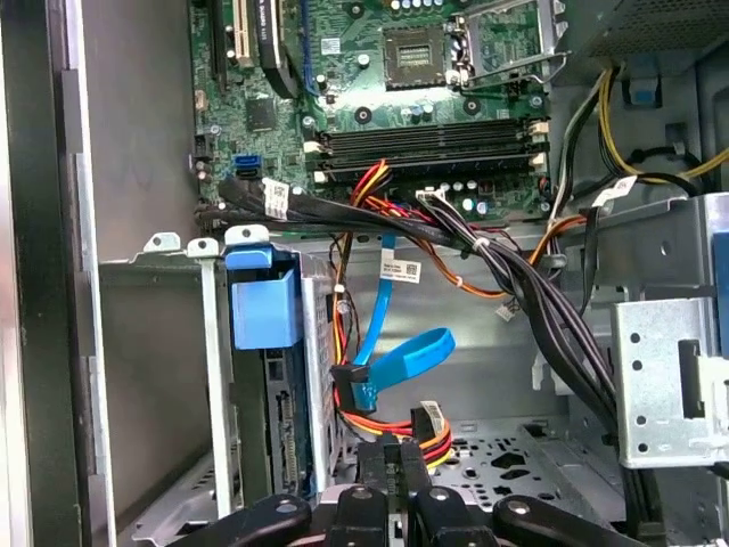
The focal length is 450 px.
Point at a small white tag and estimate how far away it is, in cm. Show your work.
Pixel: (277, 190)
Opposite edges: (276, 181), (276, 218)
Size in pixels = 218 − 181 = 37 px
Physical size ≈ 2.1 cm
Distance from the camera = focal length × physical size ÷ size in pixels = 450 × 2.1 ÷ 37 = 25.5 cm
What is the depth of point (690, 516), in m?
0.18
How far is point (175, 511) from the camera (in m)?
0.20
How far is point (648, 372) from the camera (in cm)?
16.3
